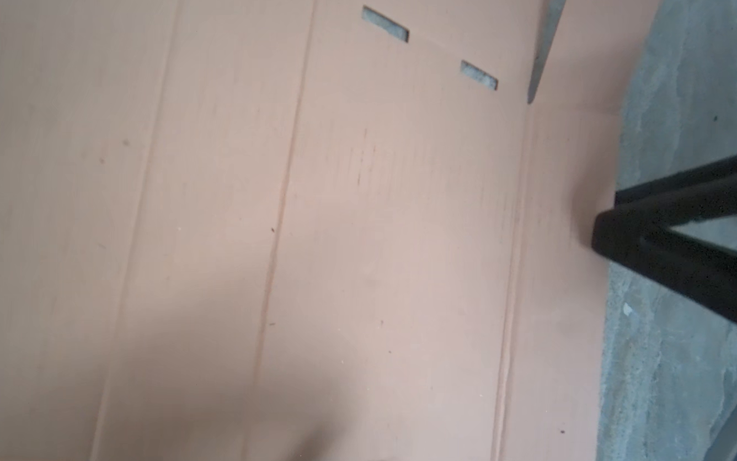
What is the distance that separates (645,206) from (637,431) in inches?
4.66

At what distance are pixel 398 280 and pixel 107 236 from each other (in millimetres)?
93

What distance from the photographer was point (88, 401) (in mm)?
80

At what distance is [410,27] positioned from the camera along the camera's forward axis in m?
0.151

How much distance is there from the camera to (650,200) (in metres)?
0.152

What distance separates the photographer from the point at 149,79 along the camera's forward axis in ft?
0.327

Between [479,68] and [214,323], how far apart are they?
138 mm

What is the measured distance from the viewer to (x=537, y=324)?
0.542 feet

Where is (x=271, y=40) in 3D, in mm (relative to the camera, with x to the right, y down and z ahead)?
(-32, -55, 121)

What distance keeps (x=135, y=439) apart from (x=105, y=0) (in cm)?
11.1

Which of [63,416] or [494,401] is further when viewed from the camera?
[494,401]

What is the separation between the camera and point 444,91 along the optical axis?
15.6 cm

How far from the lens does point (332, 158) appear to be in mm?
127

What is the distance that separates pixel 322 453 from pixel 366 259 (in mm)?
61

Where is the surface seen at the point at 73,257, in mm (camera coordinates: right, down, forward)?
(-76, 6, 84)

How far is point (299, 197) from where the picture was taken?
0.119 meters

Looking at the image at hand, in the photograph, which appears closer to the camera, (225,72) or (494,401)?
(225,72)

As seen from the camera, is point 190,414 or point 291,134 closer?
point 190,414

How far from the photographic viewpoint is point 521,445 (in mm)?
154

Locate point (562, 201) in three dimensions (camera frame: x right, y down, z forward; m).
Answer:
(0.082, -0.010, 0.180)

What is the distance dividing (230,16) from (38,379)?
109mm

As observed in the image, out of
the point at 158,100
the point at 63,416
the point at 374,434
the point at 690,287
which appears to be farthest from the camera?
the point at 690,287

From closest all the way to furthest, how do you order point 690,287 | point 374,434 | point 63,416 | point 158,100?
point 63,416, point 158,100, point 374,434, point 690,287
